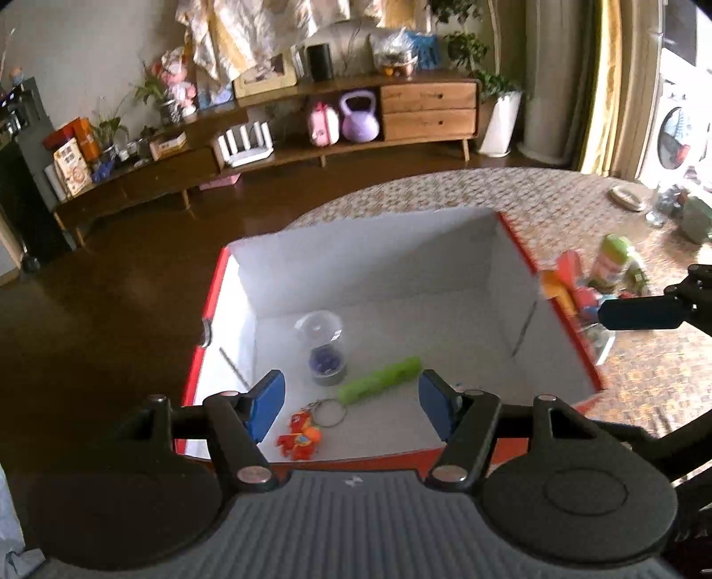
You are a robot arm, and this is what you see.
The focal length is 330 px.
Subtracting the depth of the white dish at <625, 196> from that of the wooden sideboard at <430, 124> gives 100 cm.
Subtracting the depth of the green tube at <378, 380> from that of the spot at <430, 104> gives 111 cm.
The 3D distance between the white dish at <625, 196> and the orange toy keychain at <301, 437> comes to 72 cm.
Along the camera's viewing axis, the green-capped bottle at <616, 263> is 29 cm out.
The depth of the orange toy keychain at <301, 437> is 26 cm.
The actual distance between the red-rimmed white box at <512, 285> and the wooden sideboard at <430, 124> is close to 149 cm.
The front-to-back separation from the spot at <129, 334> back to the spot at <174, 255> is 29 cm.
